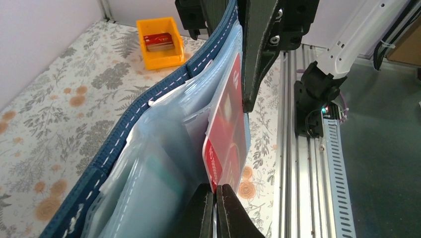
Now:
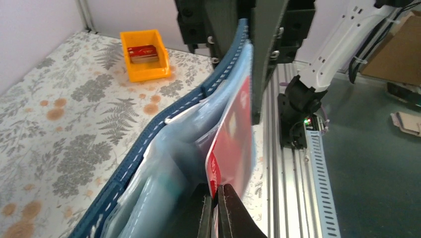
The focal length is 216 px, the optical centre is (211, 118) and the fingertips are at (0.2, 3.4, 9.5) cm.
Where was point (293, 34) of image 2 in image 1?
[297, 18]
